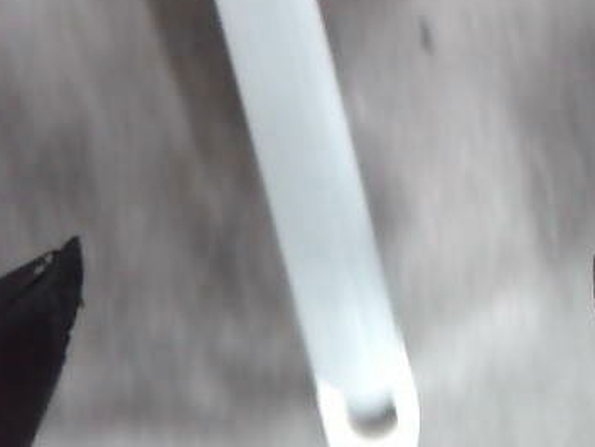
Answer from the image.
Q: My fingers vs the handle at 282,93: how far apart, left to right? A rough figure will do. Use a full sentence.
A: Compared with the fingertips, the handle at 282,93 sits off to the side by 1 cm to the left.
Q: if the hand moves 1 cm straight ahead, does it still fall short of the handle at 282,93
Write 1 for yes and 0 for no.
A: 1
